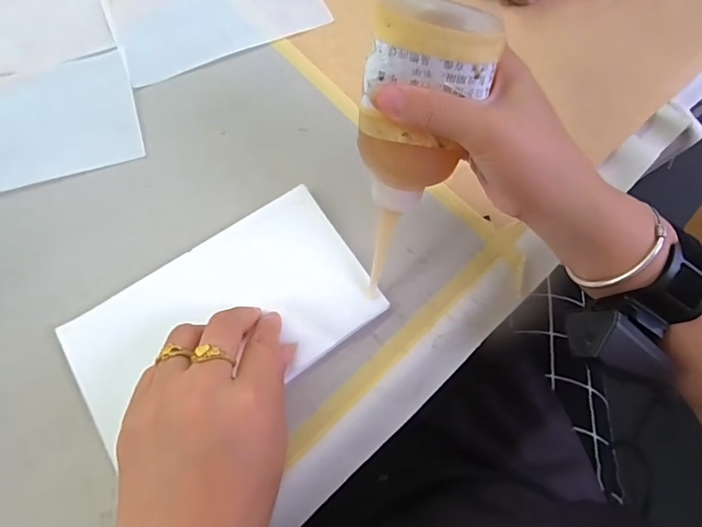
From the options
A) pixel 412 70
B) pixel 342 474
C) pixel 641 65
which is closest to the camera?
pixel 412 70

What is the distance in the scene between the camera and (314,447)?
0.292 meters

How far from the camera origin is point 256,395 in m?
0.237

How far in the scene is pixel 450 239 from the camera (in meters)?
0.327

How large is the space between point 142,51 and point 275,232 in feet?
0.679

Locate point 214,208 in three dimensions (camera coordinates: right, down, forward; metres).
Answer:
(-0.099, -0.043, 0.353)

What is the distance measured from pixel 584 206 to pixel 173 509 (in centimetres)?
24.3

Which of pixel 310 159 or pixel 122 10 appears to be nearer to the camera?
pixel 310 159

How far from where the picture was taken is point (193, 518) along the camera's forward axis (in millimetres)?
224

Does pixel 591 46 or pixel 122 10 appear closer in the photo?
pixel 591 46

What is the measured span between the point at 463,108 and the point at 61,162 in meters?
0.314

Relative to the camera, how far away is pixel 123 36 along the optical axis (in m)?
0.397

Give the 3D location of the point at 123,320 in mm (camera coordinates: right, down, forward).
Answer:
(-140, 33, 311)

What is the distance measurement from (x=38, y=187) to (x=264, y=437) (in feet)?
0.885

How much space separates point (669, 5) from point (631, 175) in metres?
0.188

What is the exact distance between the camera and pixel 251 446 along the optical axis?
23.5 cm

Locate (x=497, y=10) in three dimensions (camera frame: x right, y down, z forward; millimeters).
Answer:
(135, -231, 382)

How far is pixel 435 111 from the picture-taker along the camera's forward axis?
0.696ft

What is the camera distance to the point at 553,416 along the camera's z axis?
1.526 ft

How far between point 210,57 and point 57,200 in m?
0.162

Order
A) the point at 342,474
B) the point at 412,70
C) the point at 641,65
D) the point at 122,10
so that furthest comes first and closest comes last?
the point at 122,10 > the point at 641,65 > the point at 342,474 > the point at 412,70

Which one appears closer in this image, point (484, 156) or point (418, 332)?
point (484, 156)

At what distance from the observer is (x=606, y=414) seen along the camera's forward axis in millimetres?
496
